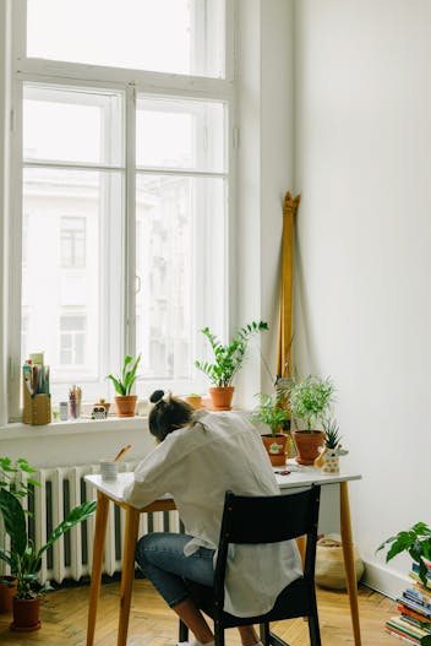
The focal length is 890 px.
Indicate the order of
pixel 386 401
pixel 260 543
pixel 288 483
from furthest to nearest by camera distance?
pixel 386 401
pixel 288 483
pixel 260 543

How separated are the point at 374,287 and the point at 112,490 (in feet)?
5.93

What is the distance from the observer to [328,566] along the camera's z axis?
4707mm

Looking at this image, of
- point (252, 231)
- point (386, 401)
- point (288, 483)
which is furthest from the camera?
point (252, 231)

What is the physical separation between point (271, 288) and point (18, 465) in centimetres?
183

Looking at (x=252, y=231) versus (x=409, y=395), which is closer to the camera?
(x=409, y=395)

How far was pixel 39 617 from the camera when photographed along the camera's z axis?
428 centimetres

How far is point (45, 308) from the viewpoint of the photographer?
5081mm

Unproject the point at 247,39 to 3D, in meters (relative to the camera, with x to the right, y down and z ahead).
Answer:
(0.20, -1.71, 5.45)

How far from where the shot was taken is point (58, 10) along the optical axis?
514cm

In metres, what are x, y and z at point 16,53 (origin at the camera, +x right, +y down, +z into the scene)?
(-1.09, -1.47, 4.92)

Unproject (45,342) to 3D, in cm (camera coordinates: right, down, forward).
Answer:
(-96, 11, 508)

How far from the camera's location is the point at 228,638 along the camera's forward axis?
13.1ft

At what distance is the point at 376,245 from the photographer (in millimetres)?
4627

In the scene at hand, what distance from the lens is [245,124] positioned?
548 centimetres

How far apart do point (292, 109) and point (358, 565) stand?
2688mm

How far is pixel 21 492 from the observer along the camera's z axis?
14.4 feet

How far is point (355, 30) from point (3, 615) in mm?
3513

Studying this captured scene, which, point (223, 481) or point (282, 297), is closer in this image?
point (223, 481)

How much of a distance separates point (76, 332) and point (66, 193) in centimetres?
80

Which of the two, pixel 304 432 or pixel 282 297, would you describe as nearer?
pixel 304 432

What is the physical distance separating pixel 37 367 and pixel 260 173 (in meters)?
1.76

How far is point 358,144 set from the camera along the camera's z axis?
15.7ft
